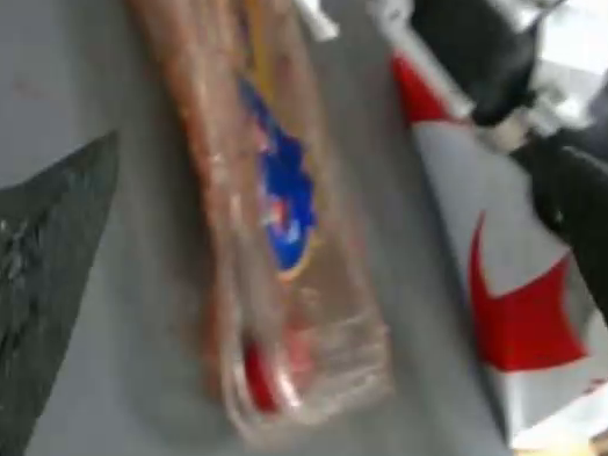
In three-dimensional space, how far apart are the spot at pixel 467,49 and the spot at pixel 325,296 in cm?

~9.4 centimetres

How much is the distance from the spot at pixel 156,398 to the spot at pixel 26,79 in cm?

~9.1 centimetres

Looking at this photo, is the spot at pixel 26,79 farther from the camera than the spot at pixel 325,296?

No

How distant is the spot at pixel 7,327 from the spot at pixel 226,290 in cm?

~11.9 centimetres

